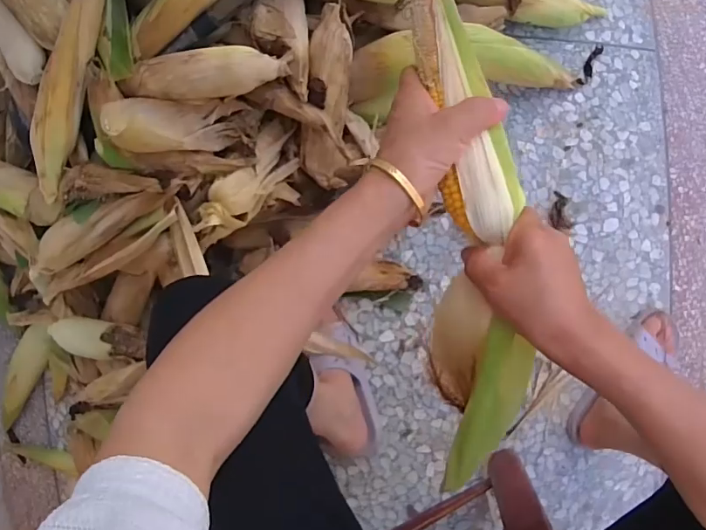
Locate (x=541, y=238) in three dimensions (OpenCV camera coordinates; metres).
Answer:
(0.133, -0.020, 0.366)

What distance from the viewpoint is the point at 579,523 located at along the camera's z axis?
2.500 ft

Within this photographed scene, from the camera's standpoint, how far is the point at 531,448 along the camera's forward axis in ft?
2.557

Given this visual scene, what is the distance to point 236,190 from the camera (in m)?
0.672

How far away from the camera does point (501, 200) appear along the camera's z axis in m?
0.373

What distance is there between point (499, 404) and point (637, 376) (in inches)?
4.85

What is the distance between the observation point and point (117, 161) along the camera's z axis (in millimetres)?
583

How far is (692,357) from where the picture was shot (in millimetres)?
751

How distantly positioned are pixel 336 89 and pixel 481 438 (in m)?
0.466

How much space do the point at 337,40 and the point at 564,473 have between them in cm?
73.0

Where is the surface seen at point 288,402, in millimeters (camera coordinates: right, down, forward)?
(-55, 112, 435)

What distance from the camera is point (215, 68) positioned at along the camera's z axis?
23.33 inches

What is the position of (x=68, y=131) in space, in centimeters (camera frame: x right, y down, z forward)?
(-35.8, -16.1, 58.6)

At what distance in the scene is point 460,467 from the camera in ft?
1.361

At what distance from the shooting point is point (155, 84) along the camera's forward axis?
1.947ft
